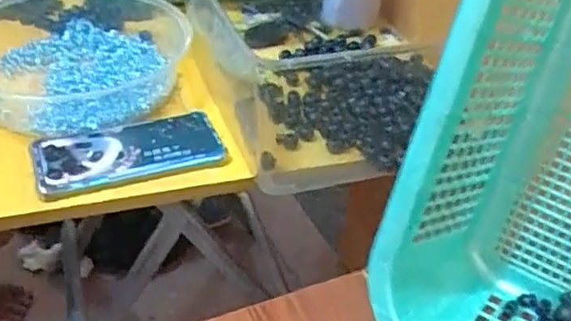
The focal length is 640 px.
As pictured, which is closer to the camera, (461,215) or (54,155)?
(461,215)

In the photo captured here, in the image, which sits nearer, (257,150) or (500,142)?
(500,142)

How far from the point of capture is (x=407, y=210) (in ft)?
1.229

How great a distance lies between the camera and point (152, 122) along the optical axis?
62.0 centimetres

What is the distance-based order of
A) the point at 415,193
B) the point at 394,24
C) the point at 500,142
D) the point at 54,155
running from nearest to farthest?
the point at 415,193 < the point at 500,142 < the point at 54,155 < the point at 394,24

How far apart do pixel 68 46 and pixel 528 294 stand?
57.2 centimetres

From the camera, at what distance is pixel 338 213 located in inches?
45.56

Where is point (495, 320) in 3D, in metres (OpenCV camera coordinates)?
(0.136, 0.104, 0.418)

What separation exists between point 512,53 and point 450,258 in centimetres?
13.8

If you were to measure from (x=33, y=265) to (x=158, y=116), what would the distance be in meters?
0.672

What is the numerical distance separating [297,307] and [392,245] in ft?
0.271

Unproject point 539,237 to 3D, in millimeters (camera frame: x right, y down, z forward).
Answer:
(170, 52, 432)

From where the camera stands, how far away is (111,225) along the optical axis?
112.5 centimetres

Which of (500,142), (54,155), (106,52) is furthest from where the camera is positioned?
(106,52)

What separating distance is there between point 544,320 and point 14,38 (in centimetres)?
72.0

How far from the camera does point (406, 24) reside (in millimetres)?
941

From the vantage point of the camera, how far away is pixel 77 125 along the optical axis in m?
0.613

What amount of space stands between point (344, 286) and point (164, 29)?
50.1 cm

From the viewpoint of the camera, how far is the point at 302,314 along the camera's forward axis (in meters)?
0.417

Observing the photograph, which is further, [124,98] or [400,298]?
[124,98]

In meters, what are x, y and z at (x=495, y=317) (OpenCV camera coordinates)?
(0.138, 0.103, 0.423)

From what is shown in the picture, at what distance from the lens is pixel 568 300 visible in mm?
422

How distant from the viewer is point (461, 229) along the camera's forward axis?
1.408 ft
